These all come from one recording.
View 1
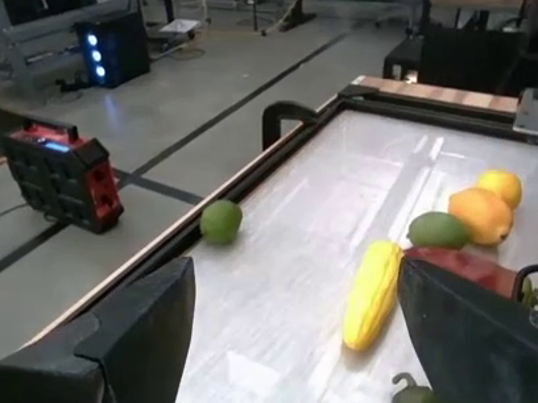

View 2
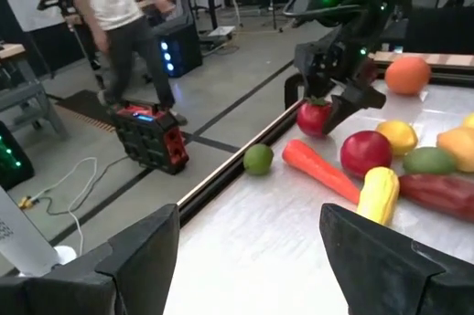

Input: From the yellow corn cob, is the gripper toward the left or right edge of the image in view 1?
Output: left
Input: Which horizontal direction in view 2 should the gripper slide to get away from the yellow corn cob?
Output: left
